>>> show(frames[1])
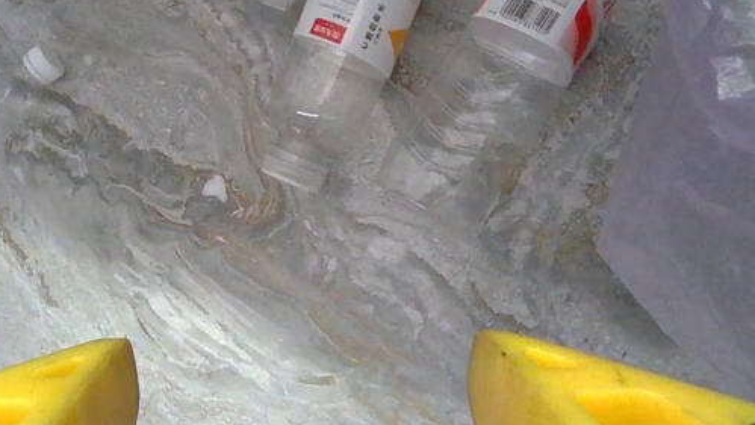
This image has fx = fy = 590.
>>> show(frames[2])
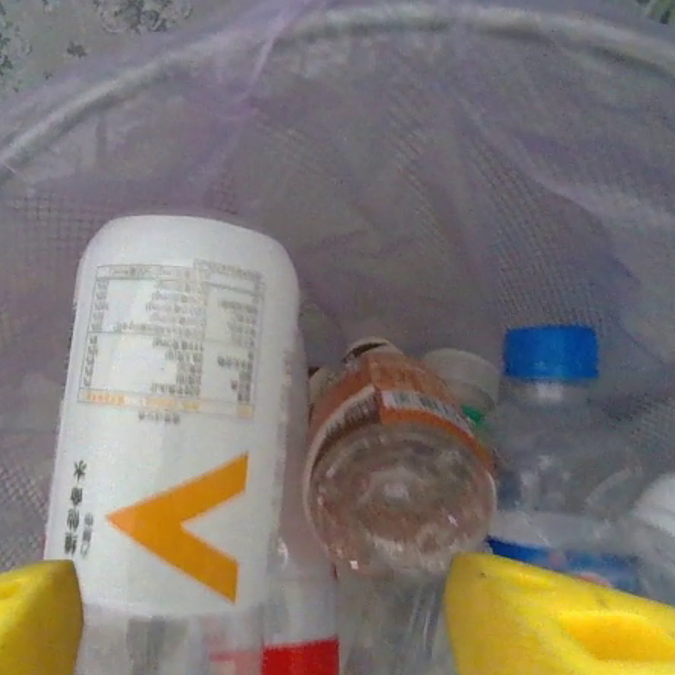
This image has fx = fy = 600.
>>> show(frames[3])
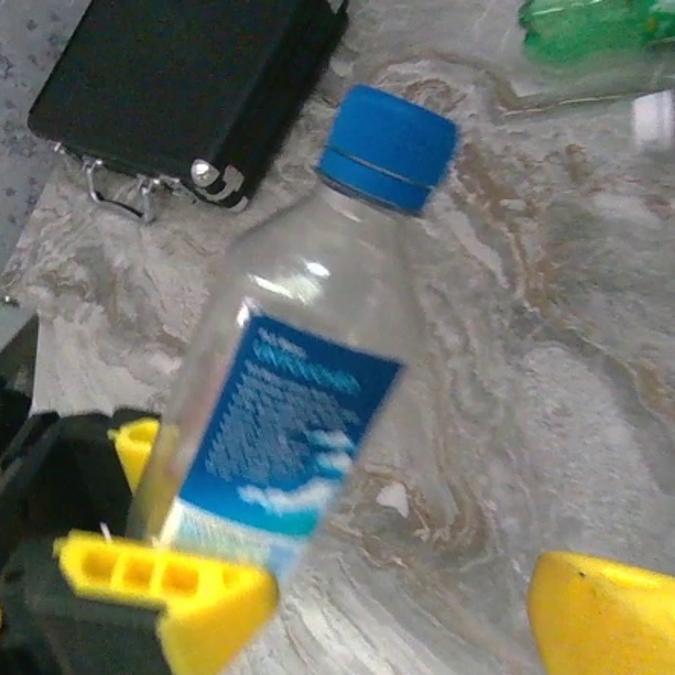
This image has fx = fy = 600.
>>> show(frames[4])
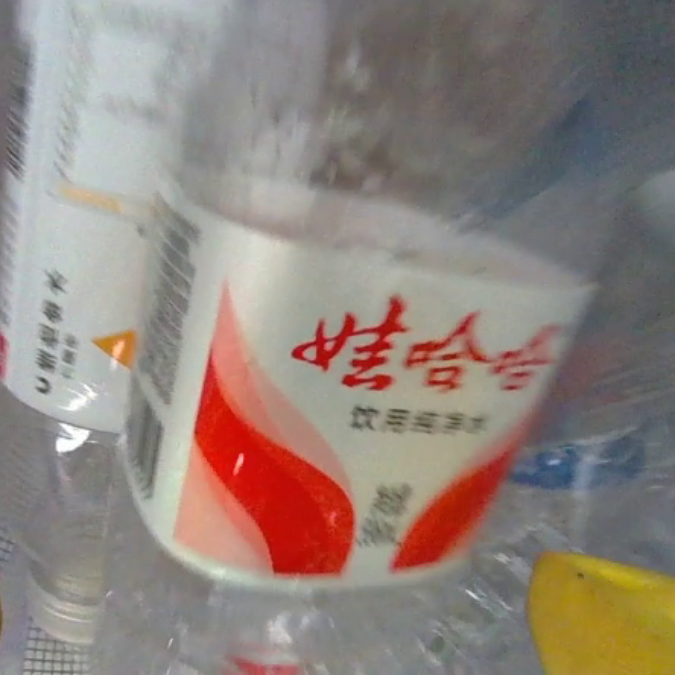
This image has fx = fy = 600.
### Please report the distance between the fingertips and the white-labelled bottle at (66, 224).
The white-labelled bottle at (66, 224) is 7.8 centimeters away.

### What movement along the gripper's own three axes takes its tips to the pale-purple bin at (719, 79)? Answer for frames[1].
Go 5.4 centimeters right, 4.6 centimeters up and 0.3 centimeters forward.

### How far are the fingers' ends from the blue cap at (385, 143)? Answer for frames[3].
My estimate: 9.6 centimeters.

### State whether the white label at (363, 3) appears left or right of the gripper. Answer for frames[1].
Should be right.

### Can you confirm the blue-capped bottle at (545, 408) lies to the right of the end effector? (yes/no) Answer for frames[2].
yes

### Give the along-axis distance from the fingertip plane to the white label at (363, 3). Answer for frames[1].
27.7 centimeters ahead.

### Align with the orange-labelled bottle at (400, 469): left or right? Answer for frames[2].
Easy: right.

